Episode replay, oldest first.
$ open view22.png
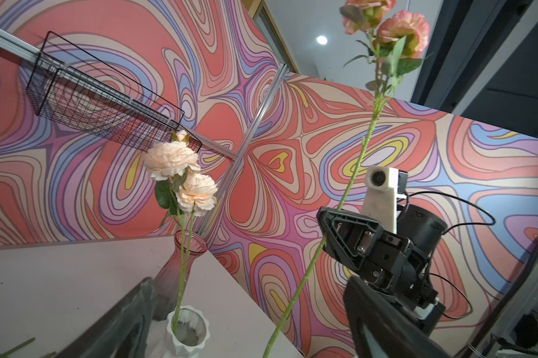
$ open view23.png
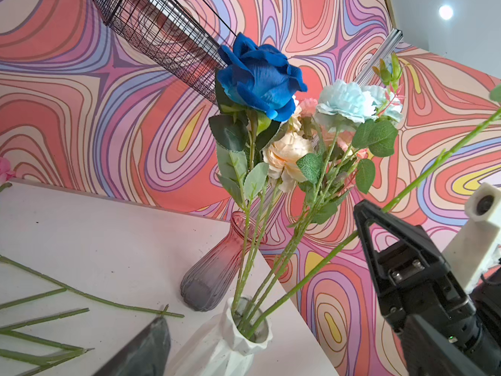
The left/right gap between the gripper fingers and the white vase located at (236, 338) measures 5.4 centimetres to the left.
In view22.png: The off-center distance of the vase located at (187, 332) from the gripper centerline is 10.0 centimetres to the left.
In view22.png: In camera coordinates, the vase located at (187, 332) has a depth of 32.9 centimetres.
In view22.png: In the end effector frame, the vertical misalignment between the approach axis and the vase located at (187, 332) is 27.6 centimetres down.
